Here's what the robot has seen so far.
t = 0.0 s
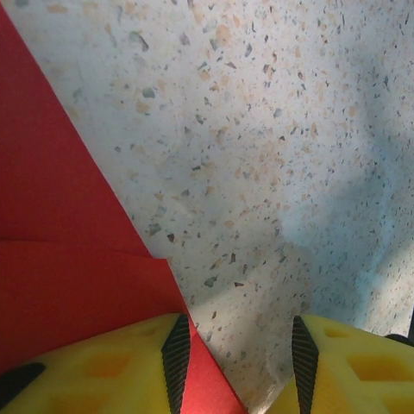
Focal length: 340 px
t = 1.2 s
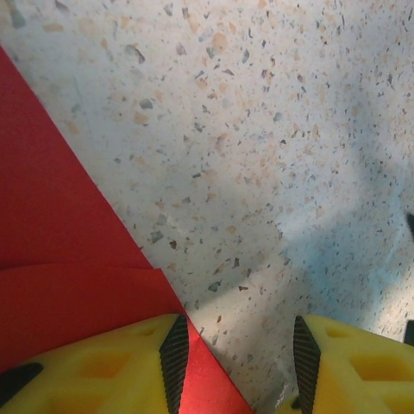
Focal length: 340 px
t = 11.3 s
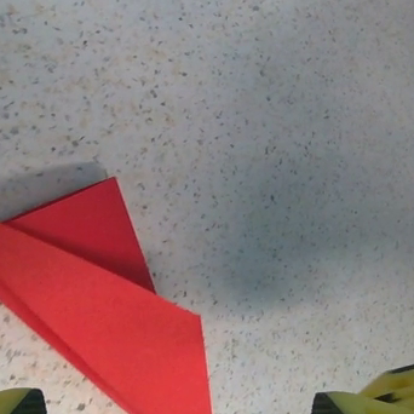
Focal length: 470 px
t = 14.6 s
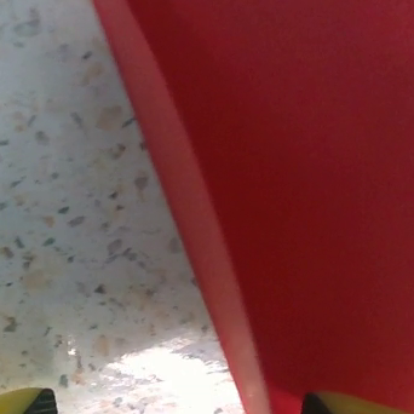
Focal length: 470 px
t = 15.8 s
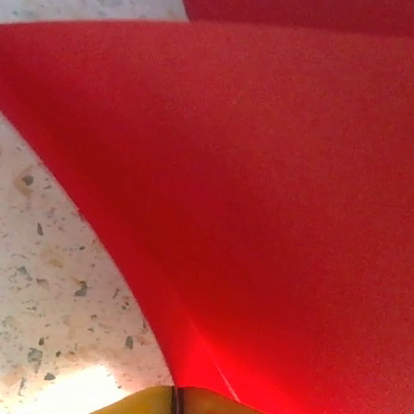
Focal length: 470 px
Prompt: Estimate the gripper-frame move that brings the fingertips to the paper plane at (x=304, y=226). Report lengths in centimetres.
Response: right by 2.8cm, up by 2.7cm, forward by 2.9cm

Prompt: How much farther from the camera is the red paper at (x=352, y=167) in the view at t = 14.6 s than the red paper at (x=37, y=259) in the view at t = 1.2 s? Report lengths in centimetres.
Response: 2.9cm

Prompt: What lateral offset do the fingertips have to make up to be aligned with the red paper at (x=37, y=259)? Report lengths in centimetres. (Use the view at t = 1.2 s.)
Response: left by 4.0cm

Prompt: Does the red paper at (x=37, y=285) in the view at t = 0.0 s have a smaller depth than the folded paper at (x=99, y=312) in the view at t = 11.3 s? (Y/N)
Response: Y

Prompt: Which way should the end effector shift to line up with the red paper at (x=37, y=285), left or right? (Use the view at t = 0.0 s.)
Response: left

